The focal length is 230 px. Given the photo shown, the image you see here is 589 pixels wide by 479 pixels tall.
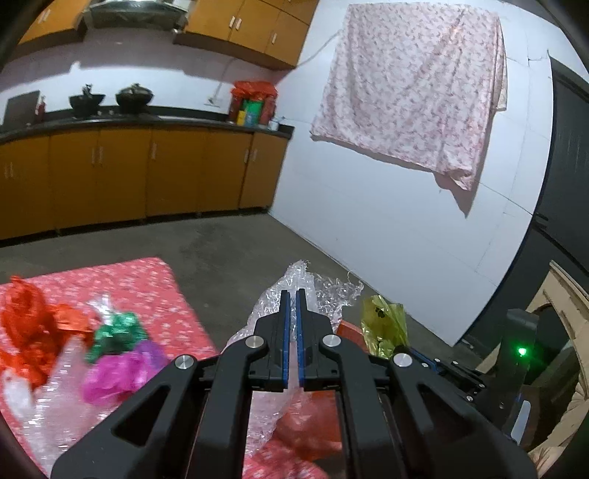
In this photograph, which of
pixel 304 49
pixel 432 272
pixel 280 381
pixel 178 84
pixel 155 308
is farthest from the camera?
pixel 304 49

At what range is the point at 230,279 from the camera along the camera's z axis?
4.022 ft

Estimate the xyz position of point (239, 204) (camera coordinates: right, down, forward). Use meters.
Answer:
(-0.466, -0.301, 1.906)

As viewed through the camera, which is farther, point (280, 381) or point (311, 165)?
point (311, 165)

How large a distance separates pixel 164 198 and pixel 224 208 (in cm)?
53.5

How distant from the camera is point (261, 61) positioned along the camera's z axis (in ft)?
5.444

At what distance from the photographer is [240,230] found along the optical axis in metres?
1.755

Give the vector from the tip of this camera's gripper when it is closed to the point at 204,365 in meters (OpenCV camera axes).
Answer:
(-0.033, 0.012, -0.059)

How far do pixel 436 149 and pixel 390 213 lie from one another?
0.499 metres

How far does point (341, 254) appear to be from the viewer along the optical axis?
165.8 centimetres

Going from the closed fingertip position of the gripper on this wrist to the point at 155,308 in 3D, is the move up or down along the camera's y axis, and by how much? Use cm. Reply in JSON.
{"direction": "down", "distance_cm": 8.4}

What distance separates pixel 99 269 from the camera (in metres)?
0.341

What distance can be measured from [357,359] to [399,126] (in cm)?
144.7

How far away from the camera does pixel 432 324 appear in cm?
118.0

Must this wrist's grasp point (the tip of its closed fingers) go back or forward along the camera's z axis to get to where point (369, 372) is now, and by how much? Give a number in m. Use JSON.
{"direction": "back", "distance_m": 0.069}

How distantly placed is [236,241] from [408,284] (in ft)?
3.930

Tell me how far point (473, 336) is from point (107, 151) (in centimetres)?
259.5

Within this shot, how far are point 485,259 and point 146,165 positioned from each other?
7.017ft

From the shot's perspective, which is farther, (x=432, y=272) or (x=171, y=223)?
(x=171, y=223)

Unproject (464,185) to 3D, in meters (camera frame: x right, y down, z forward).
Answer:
(0.874, -0.276, 0.907)

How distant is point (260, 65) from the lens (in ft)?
5.873

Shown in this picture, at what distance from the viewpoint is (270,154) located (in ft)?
6.041

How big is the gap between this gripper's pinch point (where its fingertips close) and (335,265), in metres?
1.563

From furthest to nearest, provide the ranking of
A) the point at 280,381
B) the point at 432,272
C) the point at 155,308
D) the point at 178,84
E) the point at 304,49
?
the point at 304,49, the point at 178,84, the point at 432,272, the point at 155,308, the point at 280,381

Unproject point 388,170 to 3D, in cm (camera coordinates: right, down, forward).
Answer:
(58.9, -42.9, 129.5)

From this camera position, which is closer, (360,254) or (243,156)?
(360,254)

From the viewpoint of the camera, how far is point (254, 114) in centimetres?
179.3
